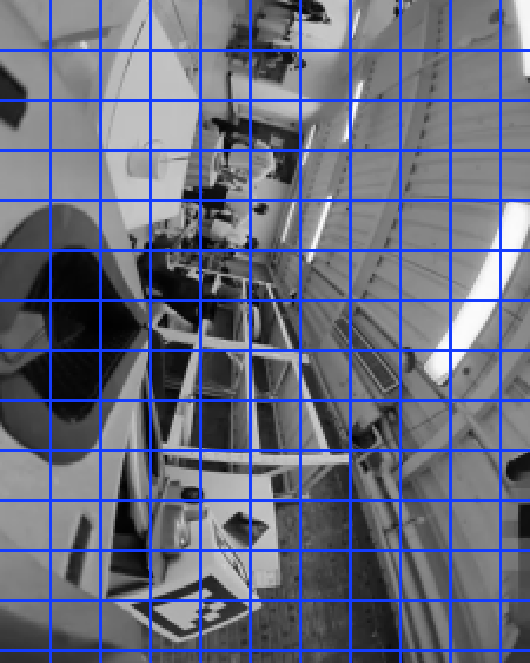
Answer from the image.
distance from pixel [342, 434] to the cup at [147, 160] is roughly 2.45 metres
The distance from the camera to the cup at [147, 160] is 0.42 metres.
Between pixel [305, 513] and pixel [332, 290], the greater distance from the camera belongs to pixel [332, 290].
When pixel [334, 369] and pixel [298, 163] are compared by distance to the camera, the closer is pixel [334, 369].
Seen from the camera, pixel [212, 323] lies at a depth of 3.41 metres.
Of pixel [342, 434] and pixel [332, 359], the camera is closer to pixel [342, 434].
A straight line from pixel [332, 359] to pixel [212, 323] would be 1.94 metres long.
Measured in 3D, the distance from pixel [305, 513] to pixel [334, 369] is 1.60 metres.
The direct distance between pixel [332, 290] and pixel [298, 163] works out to 4.41 metres.
